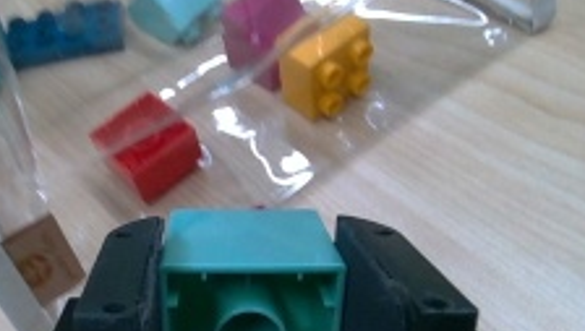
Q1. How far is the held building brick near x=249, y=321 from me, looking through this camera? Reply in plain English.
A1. I'd say 9.3 cm.

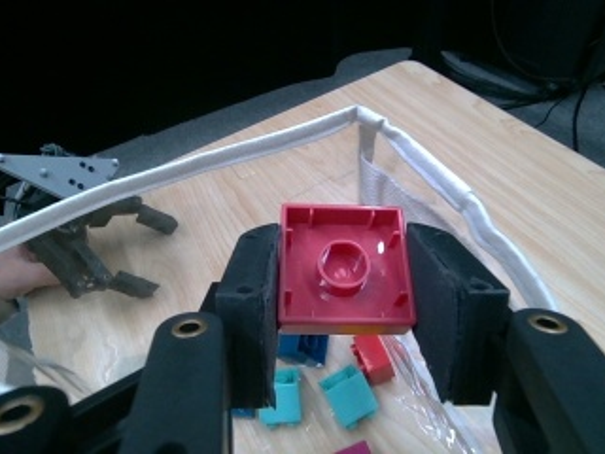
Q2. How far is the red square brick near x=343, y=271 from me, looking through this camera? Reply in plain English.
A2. I'd say 10.2 cm.

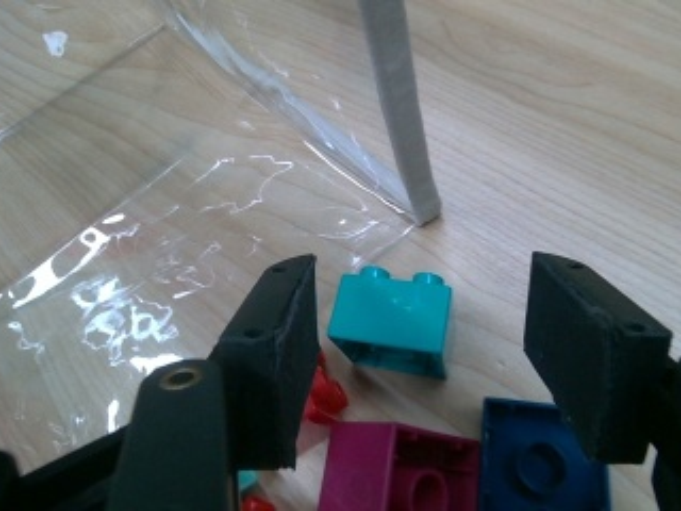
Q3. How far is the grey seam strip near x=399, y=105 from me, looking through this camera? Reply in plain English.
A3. I'd say 12.6 cm.

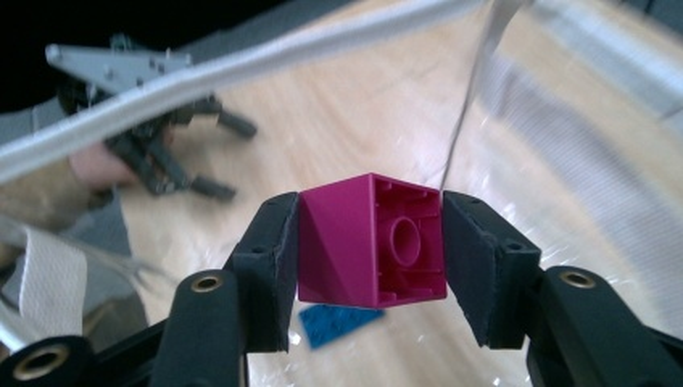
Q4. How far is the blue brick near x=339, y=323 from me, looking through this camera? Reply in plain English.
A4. I'd say 27.4 cm.

